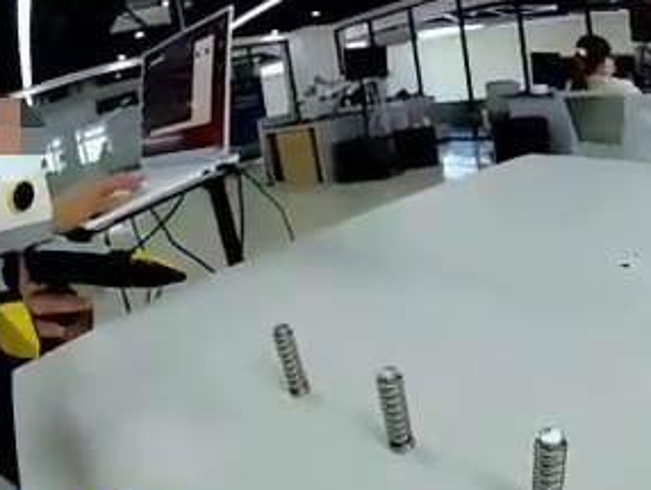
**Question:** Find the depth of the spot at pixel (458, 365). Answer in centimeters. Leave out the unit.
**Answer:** 38.0

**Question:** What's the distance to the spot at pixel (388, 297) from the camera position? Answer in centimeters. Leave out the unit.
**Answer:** 55.5

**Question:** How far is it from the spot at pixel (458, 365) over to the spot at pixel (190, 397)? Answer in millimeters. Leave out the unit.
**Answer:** 242

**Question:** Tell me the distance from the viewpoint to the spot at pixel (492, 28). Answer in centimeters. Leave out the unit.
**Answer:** 533.6

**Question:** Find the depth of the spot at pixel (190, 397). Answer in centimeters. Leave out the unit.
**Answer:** 41.5

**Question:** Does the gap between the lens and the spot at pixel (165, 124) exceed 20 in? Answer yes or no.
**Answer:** Yes.

